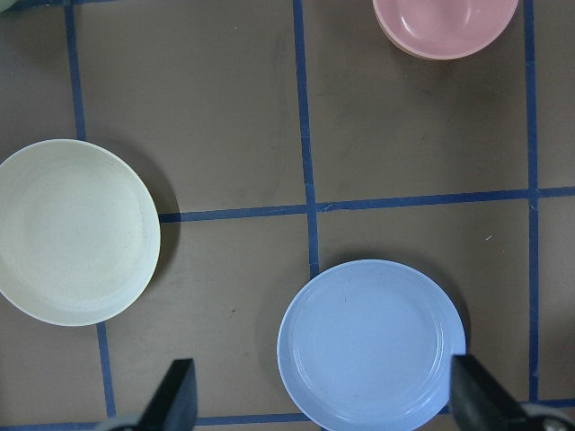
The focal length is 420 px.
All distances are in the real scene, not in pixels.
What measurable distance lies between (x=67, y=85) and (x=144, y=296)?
0.808 ft

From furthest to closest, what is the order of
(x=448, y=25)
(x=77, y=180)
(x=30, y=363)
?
(x=30, y=363) > (x=77, y=180) > (x=448, y=25)

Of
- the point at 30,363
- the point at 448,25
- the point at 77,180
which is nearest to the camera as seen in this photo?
the point at 448,25

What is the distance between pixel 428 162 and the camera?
17.63 inches

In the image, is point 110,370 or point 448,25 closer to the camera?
point 448,25

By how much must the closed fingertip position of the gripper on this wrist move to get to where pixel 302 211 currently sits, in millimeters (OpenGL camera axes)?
(2, 62, -298)

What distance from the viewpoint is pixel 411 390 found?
0.466 m

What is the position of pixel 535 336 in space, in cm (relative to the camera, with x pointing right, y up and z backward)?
(27.3, -13.4, -46.2)

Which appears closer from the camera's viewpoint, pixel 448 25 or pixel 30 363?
pixel 448 25

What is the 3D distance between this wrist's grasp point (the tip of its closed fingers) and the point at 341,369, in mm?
332

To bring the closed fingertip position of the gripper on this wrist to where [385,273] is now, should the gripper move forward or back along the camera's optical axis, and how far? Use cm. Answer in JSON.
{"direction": "forward", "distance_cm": 28.8}

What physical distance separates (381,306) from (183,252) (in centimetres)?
22.7

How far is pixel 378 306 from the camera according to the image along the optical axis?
0.461m

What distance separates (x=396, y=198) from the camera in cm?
45.3

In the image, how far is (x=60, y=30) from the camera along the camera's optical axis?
44.8 centimetres

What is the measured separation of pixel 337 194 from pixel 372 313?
0.138m

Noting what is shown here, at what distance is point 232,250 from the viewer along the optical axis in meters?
0.464

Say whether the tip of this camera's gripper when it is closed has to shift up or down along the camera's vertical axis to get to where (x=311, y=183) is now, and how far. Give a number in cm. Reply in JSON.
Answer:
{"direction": "up", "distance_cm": 9.2}

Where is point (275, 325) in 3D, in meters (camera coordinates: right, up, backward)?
(-0.016, -0.124, -0.471)

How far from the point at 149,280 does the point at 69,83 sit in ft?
0.761

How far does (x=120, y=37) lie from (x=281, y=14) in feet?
0.570

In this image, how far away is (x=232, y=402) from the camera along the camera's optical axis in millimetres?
481

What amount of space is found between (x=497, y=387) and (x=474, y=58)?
40.3 cm

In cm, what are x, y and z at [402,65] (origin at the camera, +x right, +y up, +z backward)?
(11.8, 15.8, -43.9)

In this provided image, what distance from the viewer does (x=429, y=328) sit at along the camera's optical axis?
1.507 feet

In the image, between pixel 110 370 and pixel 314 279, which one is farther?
pixel 110 370

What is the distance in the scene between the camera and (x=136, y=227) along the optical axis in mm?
457
